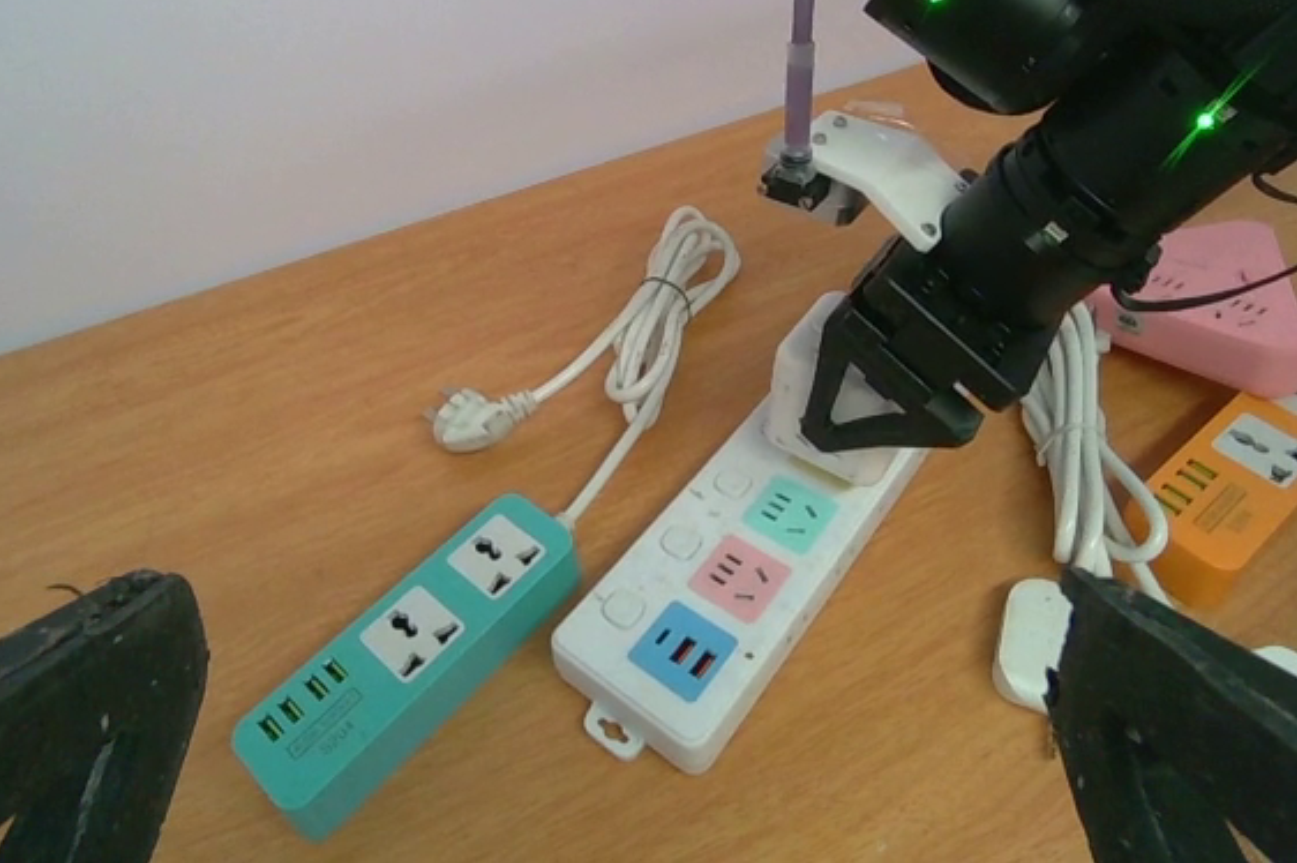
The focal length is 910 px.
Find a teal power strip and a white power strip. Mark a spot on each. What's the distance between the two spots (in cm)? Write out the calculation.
Teal power strip: pixel (324, 741), depth ≈ 34.9 cm
White power strip: pixel (681, 635), depth ≈ 37.2 cm
Gap in the image plane ≈ 14.5 cm
Depth gap = 37.2 − 34.9 = 2.3 cm
Distance = √(gap in the image plane² + depth gap²) = √(14.5² + 2.3²) = 14.7 cm
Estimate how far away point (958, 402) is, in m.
0.33
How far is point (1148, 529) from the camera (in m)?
0.39
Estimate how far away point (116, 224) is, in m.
0.59
